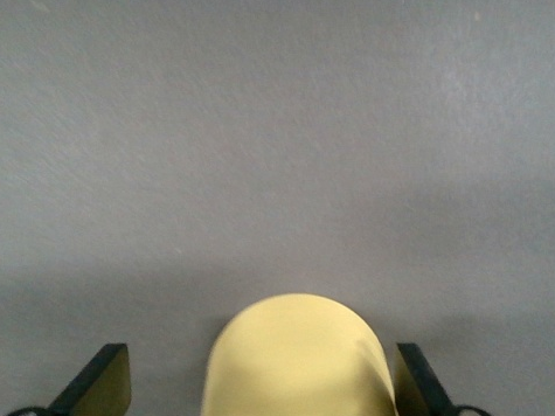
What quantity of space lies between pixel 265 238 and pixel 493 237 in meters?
0.097

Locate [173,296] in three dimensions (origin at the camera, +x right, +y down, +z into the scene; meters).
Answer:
(-0.043, 0.037, 0.190)

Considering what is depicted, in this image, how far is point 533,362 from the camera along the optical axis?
19.5cm

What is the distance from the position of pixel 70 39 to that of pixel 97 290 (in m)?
0.103

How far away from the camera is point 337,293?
191 mm

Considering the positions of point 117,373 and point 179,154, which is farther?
point 179,154

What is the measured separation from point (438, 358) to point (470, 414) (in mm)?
93

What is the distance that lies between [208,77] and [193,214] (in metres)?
0.056

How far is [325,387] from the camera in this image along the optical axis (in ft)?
0.442

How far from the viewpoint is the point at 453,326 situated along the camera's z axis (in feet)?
0.633

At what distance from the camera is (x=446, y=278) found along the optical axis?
191mm

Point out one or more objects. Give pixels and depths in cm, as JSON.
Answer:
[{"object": "yellow cup", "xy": [298, 386], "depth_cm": 13.5}]

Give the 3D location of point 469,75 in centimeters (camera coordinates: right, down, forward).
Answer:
(8.0, -5.5, 18.6)

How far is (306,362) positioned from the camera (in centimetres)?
14.5

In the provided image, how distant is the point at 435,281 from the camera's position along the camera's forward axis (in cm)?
19.1

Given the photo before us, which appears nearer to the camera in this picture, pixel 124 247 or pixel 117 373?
pixel 117 373

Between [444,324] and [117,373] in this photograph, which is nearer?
[117,373]

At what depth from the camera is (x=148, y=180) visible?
186 mm
